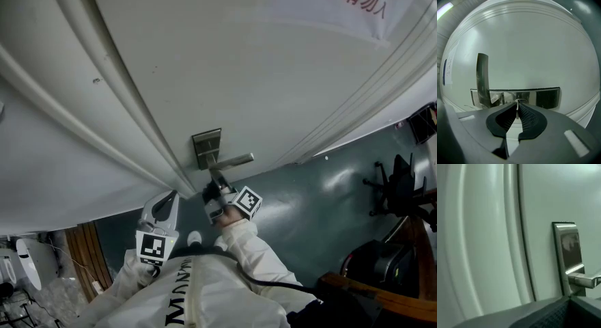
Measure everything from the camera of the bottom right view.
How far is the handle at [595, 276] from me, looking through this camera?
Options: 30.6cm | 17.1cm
17.1cm
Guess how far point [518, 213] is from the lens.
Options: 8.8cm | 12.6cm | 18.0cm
18.0cm
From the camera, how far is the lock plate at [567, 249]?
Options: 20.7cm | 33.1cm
20.7cm
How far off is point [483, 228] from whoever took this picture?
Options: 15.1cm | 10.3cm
15.1cm
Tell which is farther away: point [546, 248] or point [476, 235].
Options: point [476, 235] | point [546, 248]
point [546, 248]
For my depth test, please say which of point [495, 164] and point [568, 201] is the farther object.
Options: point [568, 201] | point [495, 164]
point [568, 201]
